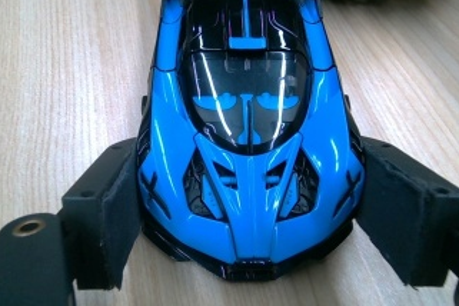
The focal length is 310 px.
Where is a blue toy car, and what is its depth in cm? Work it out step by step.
Pixel: (250, 158)
Edge pixels: (143, 121), (352, 121)
Size in the image = 352 - 143 = 209 px
Real size ≈ 5.6 cm
Depth = focal length · real size / size in the image = 310 · 5.6 / 209 = 8.3 cm
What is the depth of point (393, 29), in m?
0.151
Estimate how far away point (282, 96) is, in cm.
8.2
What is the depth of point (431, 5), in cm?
16.0
